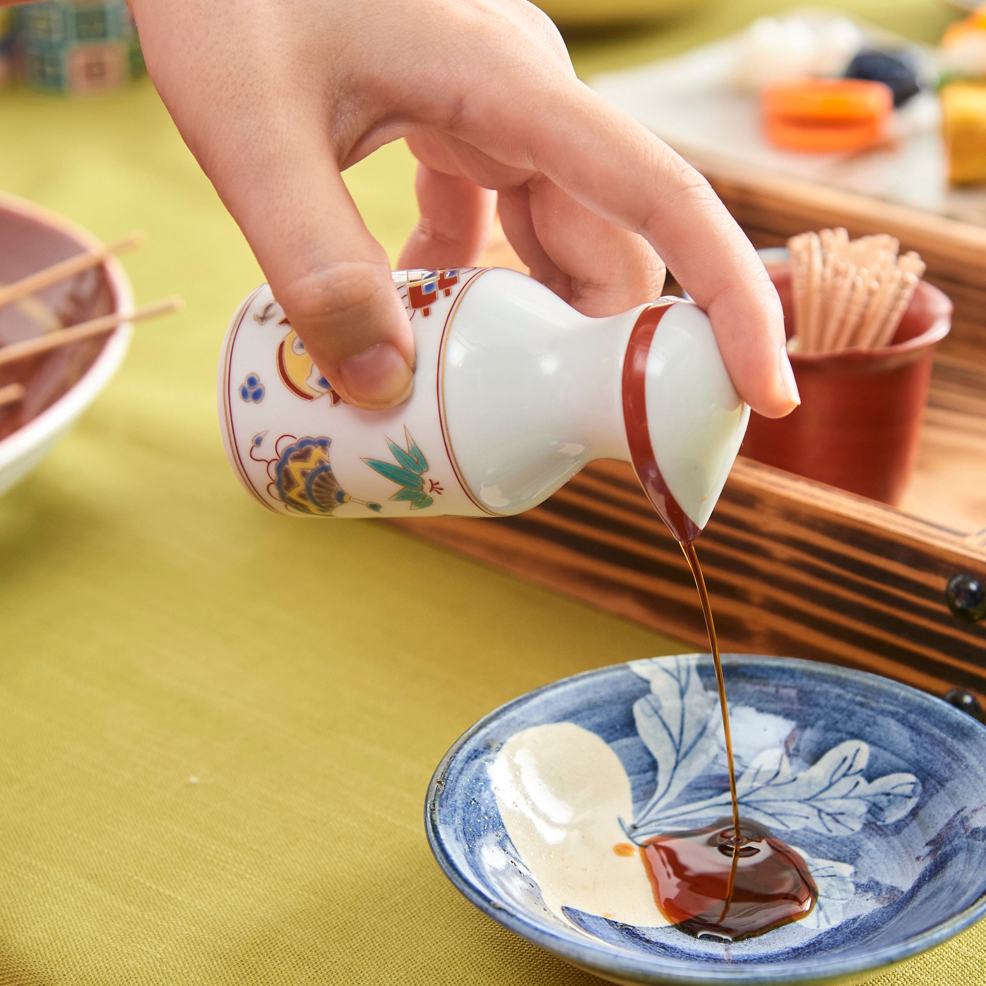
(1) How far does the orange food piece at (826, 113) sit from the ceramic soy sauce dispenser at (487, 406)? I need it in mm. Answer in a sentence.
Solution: The direct distance between the ceramic soy sauce dispenser at (487, 406) and the orange food piece at (826, 113) works out to 344 mm.
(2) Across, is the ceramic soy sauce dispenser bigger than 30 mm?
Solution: Yes
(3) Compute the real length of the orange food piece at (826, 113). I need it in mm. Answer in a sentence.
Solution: A ruler laid along the orange food piece at (826, 113) would read about 44 mm.
